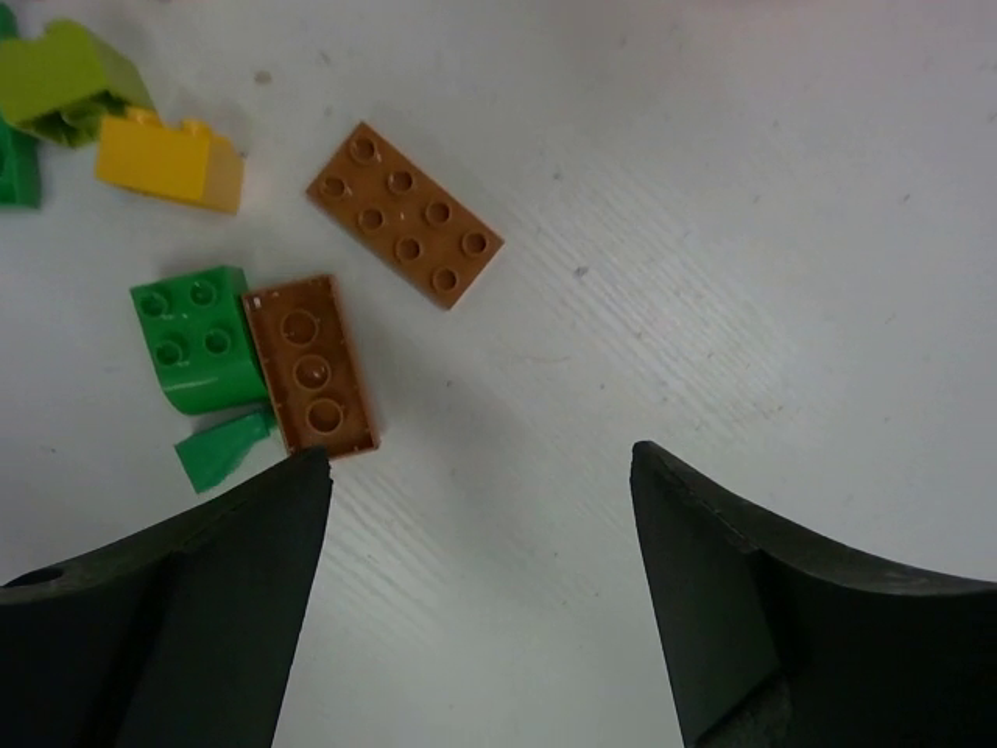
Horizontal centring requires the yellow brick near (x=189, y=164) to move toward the right.
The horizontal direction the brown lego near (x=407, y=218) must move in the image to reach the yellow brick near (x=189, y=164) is left.
